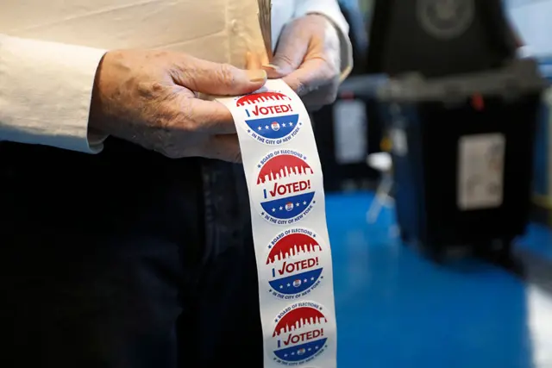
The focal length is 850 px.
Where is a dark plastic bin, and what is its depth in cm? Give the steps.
Location: (440, 152)
Edges: (436, 254), (481, 73)
Apparent size = sqrt((481 - 436)**2 + (254 - 73)**2) = 187 px
Real size ~ 69.2 cm
Distance from the camera = focal length * real size / apparent size = 850 * 69.2 / 187 = 314.5 cm
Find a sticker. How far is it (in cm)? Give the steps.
Location: (480, 171)
Edges: (477, 208), (484, 134)
Apparent size = sqrt((484 - 477)**2 + (208 - 134)**2) = 74 px
Real size ~ 27.8 cm
Distance from the camera = focal length * real size / apparent size = 850 * 27.8 / 74 = 319.3 cm
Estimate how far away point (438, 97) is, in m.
3.088
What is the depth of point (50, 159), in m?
1.001
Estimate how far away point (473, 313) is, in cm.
265.6
